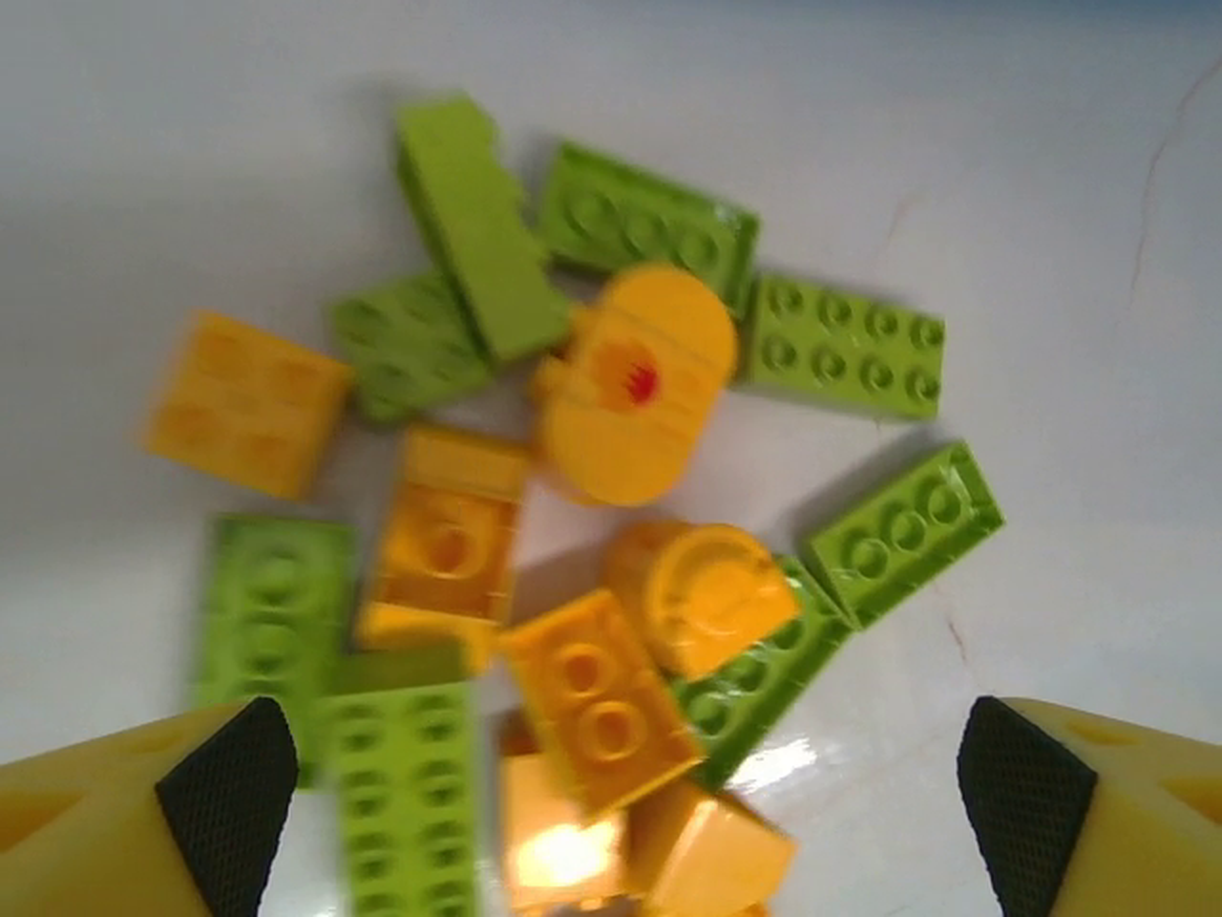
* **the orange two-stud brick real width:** 3 centimetres.
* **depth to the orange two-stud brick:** 18 centimetres.
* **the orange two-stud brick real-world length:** 5 centimetres.
